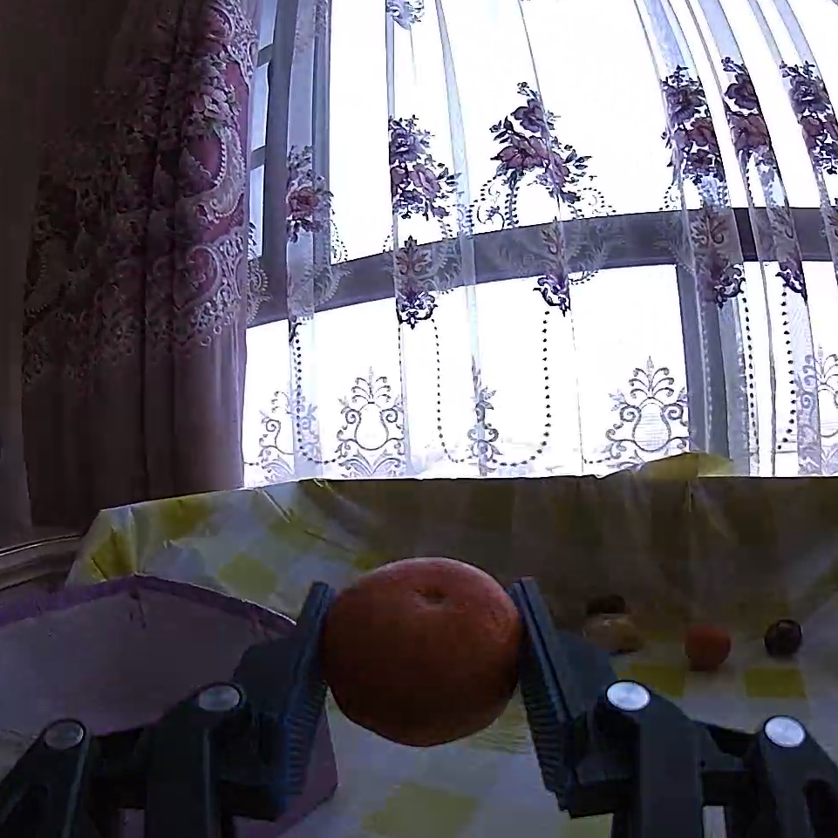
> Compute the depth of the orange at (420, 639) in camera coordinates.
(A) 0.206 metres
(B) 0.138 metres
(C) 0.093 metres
C
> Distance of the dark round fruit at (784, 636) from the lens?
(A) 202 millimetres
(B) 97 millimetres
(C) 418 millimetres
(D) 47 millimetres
C
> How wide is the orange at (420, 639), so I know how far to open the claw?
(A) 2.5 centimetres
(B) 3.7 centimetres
B
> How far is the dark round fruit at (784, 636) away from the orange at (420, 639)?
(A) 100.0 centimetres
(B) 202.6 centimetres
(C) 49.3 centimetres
C
